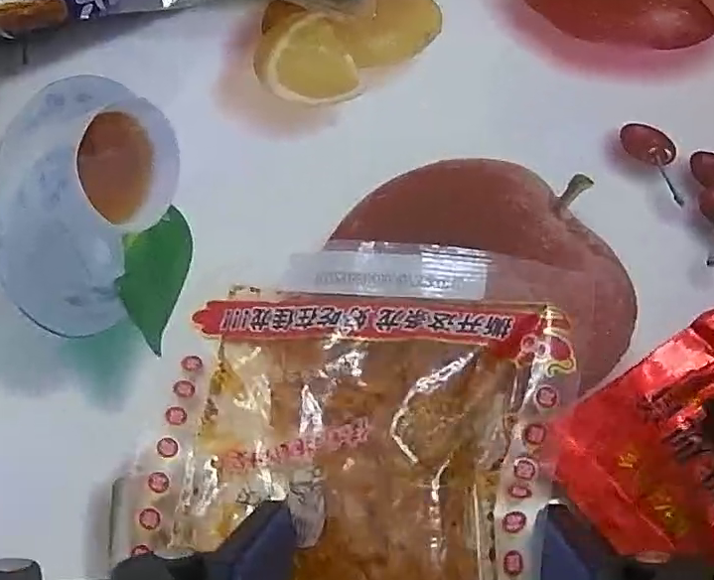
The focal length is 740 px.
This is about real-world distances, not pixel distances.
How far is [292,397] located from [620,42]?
18.3 cm

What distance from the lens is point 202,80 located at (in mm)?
248

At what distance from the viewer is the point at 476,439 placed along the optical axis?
156 mm

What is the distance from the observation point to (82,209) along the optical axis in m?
0.219

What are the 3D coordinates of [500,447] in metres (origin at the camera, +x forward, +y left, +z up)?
(0.154, -0.031, -0.033)

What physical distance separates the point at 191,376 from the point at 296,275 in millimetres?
38

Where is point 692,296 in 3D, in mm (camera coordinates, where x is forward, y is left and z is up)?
(193, -93, -1)

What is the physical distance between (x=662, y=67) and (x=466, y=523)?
0.608 ft

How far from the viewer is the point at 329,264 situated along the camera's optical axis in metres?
0.192

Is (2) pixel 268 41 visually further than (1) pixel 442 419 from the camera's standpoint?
Yes

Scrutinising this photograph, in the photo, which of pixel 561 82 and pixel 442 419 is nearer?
pixel 442 419

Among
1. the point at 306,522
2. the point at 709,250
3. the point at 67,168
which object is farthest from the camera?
the point at 67,168

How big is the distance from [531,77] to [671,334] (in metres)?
0.105

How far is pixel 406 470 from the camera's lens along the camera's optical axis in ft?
0.506

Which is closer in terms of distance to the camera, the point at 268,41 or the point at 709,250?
the point at 709,250

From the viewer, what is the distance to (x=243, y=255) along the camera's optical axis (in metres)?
0.206

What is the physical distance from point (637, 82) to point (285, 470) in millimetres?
180

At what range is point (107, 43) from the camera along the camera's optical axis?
26.3 cm

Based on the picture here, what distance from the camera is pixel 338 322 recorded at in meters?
0.173

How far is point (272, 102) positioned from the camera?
0.240 meters

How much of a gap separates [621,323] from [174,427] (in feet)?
0.386

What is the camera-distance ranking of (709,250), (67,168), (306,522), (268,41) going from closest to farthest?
(306,522) < (709,250) < (67,168) < (268,41)

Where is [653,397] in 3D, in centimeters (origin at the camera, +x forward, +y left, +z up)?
(17.0, -7.2, -2.6)
